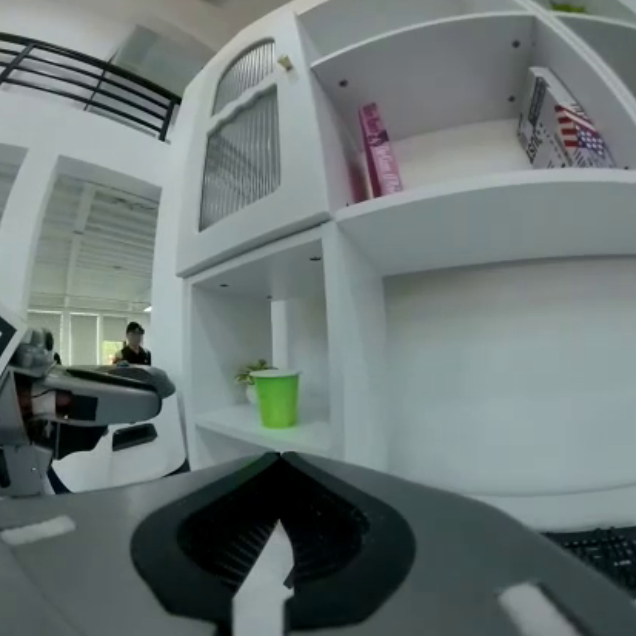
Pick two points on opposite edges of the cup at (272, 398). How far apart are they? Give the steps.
Actual size: about 5.7 cm
Edges: (256, 398), (297, 398)
Size in pixels = 297 - 256 = 41 px
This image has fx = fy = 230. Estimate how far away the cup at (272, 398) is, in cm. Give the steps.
Depth = focal length * actual size / size in pixels = 230 * 5.7 / 41 = 32.0 cm
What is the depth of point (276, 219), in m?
0.26
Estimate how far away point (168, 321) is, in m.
1.11
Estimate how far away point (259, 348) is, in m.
0.51
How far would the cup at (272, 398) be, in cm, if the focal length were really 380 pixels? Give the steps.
Depth = focal length * actual size / size in pixels = 380 * 5.7 / 41 = 52.8 cm
